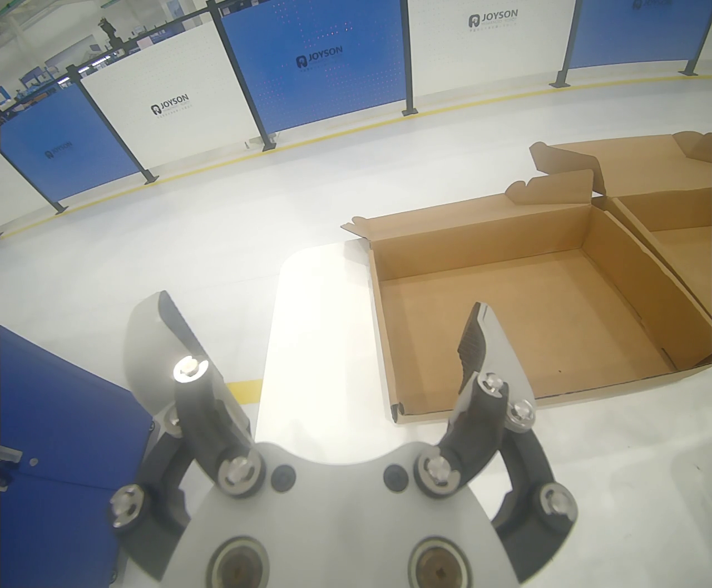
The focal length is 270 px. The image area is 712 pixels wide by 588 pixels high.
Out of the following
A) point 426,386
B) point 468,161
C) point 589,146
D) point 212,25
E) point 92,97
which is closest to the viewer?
point 426,386

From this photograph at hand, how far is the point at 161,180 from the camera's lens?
3.073m

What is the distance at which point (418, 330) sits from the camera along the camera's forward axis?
0.350 meters

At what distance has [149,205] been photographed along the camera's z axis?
2698 mm

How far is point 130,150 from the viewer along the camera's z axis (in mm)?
2964

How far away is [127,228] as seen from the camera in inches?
97.05

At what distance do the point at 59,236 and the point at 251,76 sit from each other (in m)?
2.715

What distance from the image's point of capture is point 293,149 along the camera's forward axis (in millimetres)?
2800

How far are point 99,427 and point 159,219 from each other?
7.013 ft

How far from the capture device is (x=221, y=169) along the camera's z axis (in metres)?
2.886

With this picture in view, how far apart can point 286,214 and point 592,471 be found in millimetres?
2059

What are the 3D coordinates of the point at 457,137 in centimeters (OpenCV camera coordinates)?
(94.1, -131.0, 219.2)

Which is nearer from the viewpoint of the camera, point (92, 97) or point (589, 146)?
point (589, 146)

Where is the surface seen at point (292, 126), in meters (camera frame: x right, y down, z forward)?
(-0.593, -1.874, 2.930)

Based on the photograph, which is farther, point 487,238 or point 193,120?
point 193,120

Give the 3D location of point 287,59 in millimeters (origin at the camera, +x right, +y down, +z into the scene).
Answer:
(-547, -2181, 2381)

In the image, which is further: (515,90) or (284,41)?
(515,90)

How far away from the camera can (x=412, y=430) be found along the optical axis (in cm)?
28.5

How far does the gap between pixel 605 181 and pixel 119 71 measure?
384.1 centimetres

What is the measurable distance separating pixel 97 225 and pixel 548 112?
177.00 inches

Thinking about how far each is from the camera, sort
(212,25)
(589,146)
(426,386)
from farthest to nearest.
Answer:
(212,25) > (589,146) > (426,386)

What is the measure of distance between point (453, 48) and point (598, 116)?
1382mm

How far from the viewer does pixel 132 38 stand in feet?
7.275
